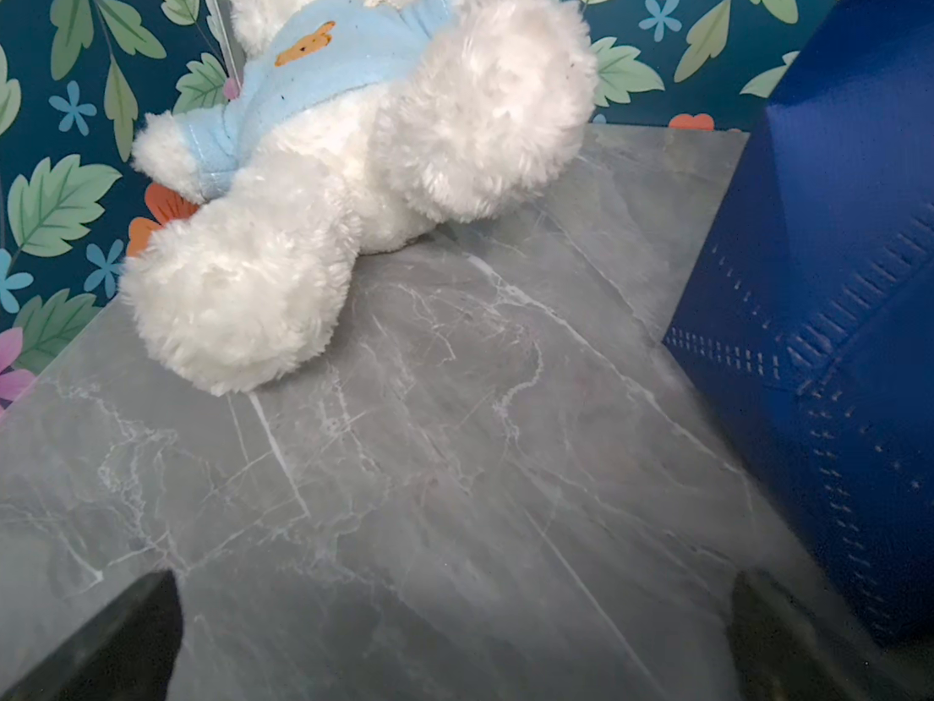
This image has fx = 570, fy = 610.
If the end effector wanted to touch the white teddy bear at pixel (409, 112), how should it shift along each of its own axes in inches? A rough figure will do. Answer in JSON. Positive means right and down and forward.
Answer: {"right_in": -1, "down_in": -2, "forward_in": 7}
